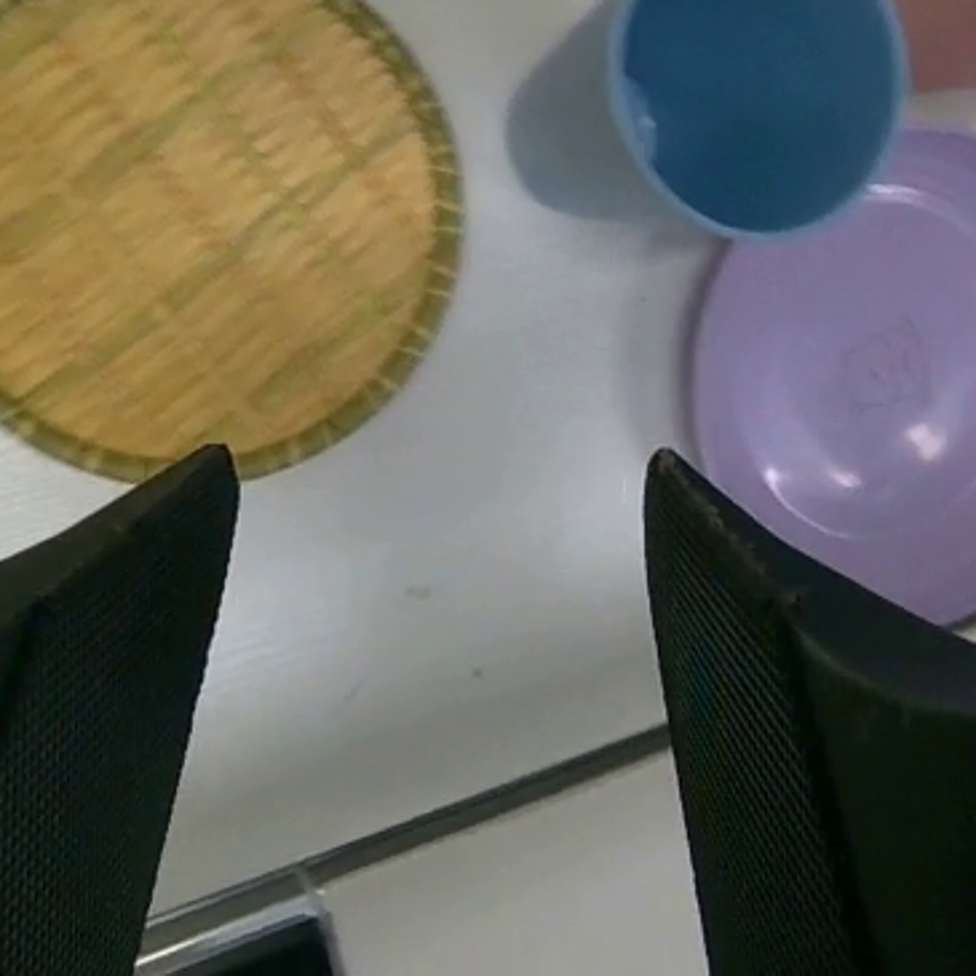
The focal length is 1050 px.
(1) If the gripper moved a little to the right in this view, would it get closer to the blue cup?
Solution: yes
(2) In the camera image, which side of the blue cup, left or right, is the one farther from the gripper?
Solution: right
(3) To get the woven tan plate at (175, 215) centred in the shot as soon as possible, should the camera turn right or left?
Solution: left
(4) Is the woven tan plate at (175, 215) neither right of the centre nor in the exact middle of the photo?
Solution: yes
